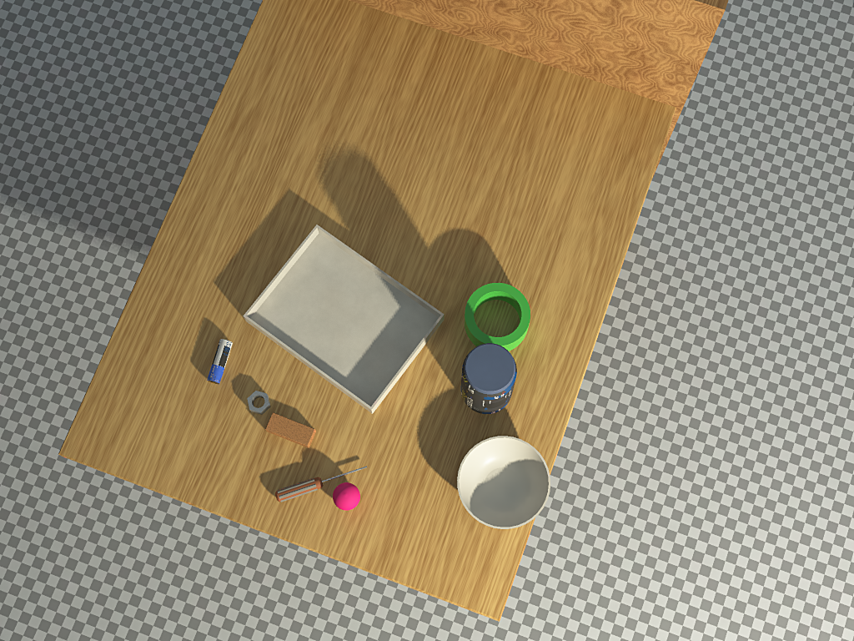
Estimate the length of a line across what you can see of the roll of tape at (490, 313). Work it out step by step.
Actual size ≈ 10.2 cm
Edges: (465, 310), (529, 320)
Apparent size = sqrt((529 - 465)^2 + (320 - 310)^2) = 65 px
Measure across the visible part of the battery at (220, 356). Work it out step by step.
Actual size ≈ 7.1 cm
Edges: (213, 382), (226, 340)
Apparent size = sqrt((226 - 213)^2 + (382 - 340)^2) = 44 px
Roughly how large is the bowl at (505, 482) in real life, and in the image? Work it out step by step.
Actual size ≈ 14.2 cm
Edges: (457, 482), (550, 482)
Apparent size = 550 - 457 = 93 px
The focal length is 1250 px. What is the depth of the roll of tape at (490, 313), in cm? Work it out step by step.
Depth = focal length * actual size / apparent size = 1250 * 10.2 / 65 = 196.2 cm
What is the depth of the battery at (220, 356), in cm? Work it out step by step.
Depth = focal length * actual size / apparent size = 1250 * 7.1 / 44 = 201.7 cm
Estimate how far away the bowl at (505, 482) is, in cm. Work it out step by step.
Depth = focal length * actual size / apparent size = 1250 * 14.2 / 93 = 190.9 cm
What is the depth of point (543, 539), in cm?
252.9
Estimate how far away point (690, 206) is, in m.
2.717
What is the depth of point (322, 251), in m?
2.053
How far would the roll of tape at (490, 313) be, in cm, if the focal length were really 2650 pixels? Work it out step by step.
Depth = focal length * actual size / apparent size = 2650 * 10.2 / 65 = 415.8 cm
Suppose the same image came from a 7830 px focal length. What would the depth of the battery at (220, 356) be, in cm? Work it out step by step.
Depth = focal length * actual size / apparent size = 7830 * 7.1 / 44 = 1263.5 cm
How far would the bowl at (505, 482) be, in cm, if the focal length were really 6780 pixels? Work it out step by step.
Depth = focal length * actual size / apparent size = 6780 * 14.2 / 93 = 1035.2 cm
